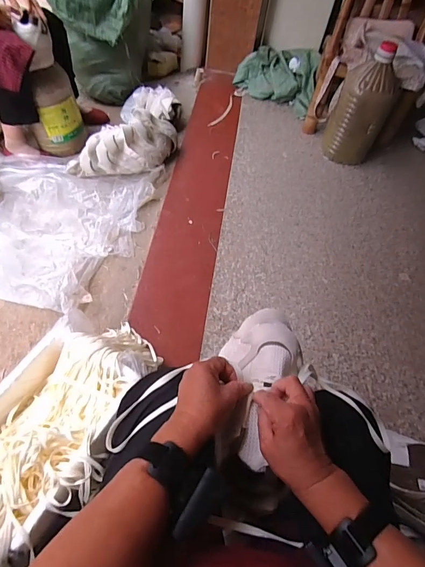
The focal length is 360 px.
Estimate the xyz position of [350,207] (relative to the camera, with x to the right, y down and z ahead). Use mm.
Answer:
(501, -275, 1298)

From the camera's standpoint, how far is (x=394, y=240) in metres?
1.245

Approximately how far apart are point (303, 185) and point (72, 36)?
3.680 ft

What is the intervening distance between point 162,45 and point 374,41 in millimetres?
1067

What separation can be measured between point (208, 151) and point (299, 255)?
0.582 m

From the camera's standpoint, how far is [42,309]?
3.377 feet

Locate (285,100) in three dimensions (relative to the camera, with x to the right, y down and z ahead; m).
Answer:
(0.341, -0.855, 1.671)

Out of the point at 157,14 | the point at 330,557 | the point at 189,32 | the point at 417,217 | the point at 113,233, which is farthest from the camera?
the point at 157,14

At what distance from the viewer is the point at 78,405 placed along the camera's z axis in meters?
0.730

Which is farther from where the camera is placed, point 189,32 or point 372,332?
point 189,32

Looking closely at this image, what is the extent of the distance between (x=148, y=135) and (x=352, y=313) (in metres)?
0.900

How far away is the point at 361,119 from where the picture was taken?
1334 mm

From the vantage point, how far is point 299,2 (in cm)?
152.1

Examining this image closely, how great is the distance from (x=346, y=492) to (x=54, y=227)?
1.137 m

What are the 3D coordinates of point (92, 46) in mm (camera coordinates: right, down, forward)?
(-495, -977, 1472)

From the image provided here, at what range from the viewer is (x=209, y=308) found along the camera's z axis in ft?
3.396

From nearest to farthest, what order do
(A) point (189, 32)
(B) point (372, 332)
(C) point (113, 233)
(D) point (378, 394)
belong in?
(D) point (378, 394) → (B) point (372, 332) → (C) point (113, 233) → (A) point (189, 32)

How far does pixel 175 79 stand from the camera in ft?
5.936

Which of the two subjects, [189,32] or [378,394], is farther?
[189,32]

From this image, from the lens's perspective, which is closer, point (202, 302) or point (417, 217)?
point (202, 302)

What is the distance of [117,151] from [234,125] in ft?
1.864

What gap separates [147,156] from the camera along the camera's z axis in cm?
128.6

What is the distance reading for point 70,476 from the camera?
62.5 centimetres
